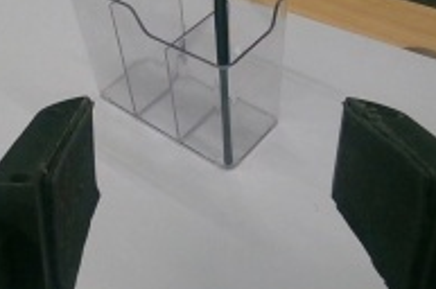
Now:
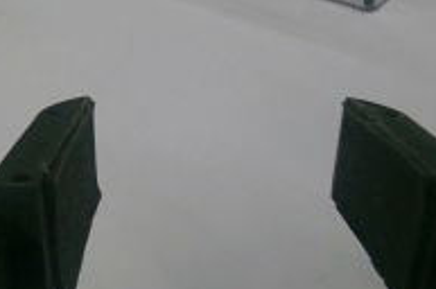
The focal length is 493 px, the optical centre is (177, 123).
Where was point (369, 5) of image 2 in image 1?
[228, 163]
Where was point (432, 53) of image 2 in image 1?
[270, 219]
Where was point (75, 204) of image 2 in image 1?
on the gripper
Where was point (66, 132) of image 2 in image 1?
on the gripper
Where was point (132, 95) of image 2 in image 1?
hidden
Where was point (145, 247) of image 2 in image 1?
out of view
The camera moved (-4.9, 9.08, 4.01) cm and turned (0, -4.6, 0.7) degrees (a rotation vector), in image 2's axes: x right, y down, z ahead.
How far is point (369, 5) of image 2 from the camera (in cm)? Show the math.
Same point in image 1: (228, 163)
Lens distortion: small
With the camera's turn undone = (228, 163) rotated by (0, 4.6, -0.7) degrees = (269, 163)
Disparity in y = 163 - 5 = 158 px
Pixels from centre = 163 - 123 = 40 px
Depth = (focal length * move down - pixels from centre * move ahead) / disparity = (493 * 9.08 - 40 * 4.01) / 158 = (4476.44 - 160.4) / 158 = 4316.04 / 158 = 27.3 cm
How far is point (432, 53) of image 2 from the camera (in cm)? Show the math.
Same point in image 1: (270, 219)
Lens distortion: small
With the camera's turn undone = (270, 219) rotated by (0, 4.6, -0.7) degrees = (313, 219)
Disparity in y = 219 - 53 = 166 px
Pixels from centre = 219 - 123 = 96 px
Depth = (focal length * move down - pixels from centre * move ahead) / disparity = (493 * 9.08 - 96 * 4.01) / 166 = (4476.44 - 384.96) / 166 = 4091.48 / 166 = 24.6 cm
